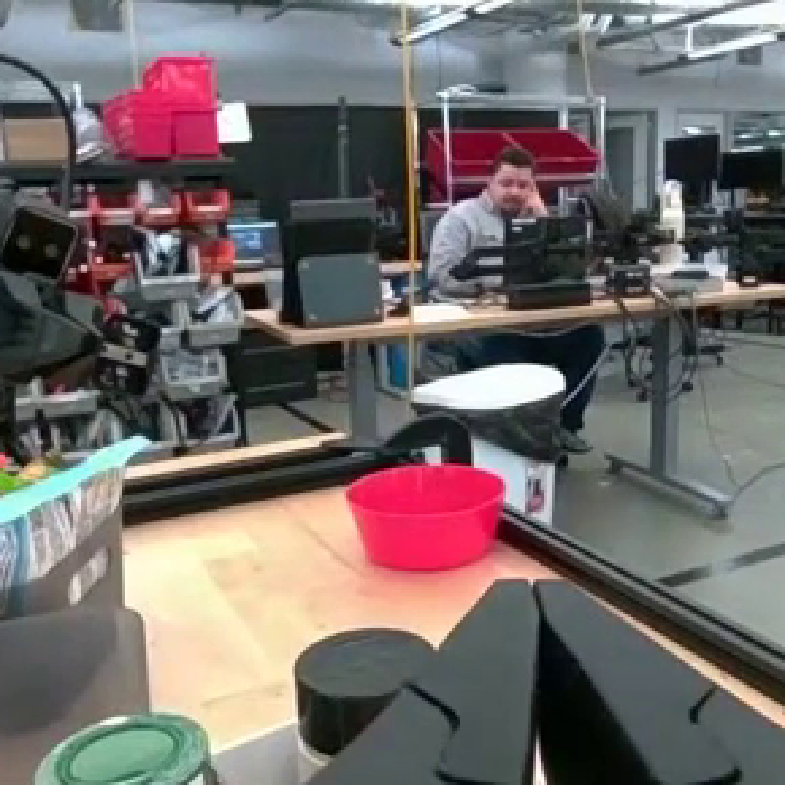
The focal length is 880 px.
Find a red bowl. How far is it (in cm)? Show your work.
Pixel: (434, 529)
Endpoints: (354, 523), (500, 512)
Size in pixels = √((500 - 354)² + (523 - 512)²) = 146 px
Actual size ≈ 10.4 cm
Depth = focal length · actual size / size in pixels = 880 · 10.4 / 146 = 62.7 cm
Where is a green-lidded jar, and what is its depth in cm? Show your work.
Pixel: (142, 753)
Endpoints: (47, 755), (209, 755)
Size in pixels = 209 - 47 = 162 px
Actual size ≈ 4.4 cm
Depth = focal length · actual size / size in pixels = 880 · 4.4 / 162 = 23.9 cm
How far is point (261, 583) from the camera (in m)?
0.602
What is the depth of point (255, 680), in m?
0.478
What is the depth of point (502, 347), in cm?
304.5
